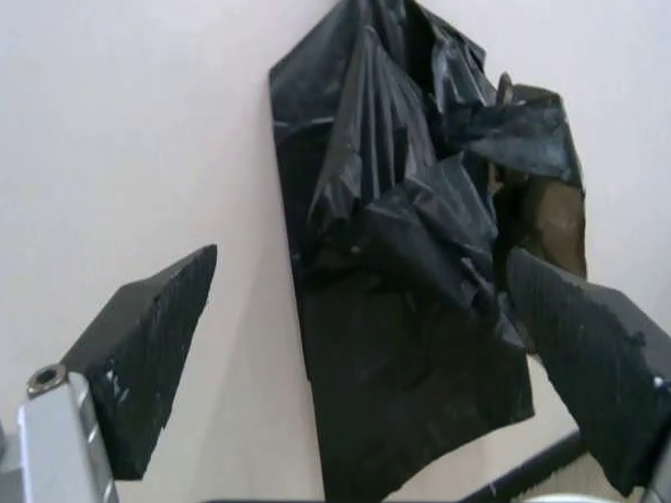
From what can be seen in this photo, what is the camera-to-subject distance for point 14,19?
339 millimetres

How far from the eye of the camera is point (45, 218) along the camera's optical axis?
375 millimetres

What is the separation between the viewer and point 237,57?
0.420 metres

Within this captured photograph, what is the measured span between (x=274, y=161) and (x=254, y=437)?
28.7cm

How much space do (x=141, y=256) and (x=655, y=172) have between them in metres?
0.930

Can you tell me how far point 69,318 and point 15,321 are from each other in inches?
1.92

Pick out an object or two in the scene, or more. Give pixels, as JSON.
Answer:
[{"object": "hanging bag", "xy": [412, 267]}]

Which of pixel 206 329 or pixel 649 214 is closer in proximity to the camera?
pixel 206 329

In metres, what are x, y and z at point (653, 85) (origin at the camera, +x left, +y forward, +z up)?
(-0.595, 0.693, 0.232)

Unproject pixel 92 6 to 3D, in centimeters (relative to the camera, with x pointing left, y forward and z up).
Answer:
(24.1, 36.0, 18.3)

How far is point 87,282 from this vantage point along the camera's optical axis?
0.400 meters

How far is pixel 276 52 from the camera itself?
0.435m

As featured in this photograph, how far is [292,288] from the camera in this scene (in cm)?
49.3

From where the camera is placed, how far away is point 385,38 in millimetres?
433

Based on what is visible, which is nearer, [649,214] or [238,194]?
[238,194]

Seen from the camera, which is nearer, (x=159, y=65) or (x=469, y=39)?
(x=159, y=65)

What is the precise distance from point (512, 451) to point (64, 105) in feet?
2.735

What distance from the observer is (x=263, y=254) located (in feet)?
1.544
